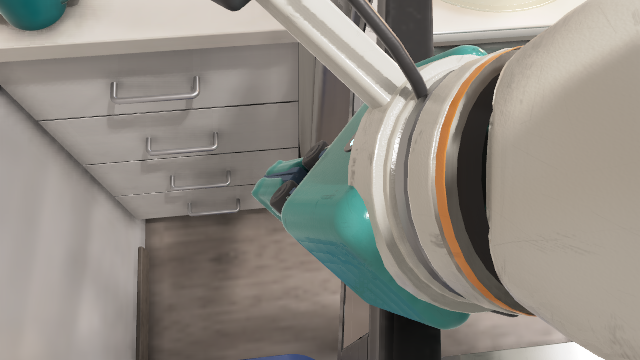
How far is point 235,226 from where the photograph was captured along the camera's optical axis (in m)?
1.418

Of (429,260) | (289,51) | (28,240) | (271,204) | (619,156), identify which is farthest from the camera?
(28,240)

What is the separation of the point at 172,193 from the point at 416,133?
1117mm

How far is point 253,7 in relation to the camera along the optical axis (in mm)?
639

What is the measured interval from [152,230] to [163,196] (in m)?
0.269

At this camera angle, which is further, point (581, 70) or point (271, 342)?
point (271, 342)

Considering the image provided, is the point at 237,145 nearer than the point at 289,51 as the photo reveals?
No

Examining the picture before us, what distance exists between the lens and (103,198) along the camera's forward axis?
1.098 metres

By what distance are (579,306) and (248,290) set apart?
52.02 inches

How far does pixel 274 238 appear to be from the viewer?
1.410 m

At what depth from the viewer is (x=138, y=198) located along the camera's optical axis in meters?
1.172

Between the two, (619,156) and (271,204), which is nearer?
(619,156)

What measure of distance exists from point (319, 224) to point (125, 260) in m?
1.188

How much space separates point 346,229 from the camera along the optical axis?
0.405 feet

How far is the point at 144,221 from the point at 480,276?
1.400 metres

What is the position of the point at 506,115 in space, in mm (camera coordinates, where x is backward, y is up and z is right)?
(-95, 12, 36)

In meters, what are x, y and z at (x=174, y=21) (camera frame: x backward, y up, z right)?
(-0.626, 0.199, -0.183)

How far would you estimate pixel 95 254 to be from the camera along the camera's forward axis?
1024 millimetres

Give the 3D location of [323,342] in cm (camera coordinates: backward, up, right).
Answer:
(-131.2, -42.7, 0.9)

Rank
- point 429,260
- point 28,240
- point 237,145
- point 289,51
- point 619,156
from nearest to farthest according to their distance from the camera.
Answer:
point 619,156
point 429,260
point 289,51
point 28,240
point 237,145

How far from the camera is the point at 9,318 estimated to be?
0.694 metres

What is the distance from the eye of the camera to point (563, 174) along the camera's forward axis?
87mm

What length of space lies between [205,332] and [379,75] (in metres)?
1.297
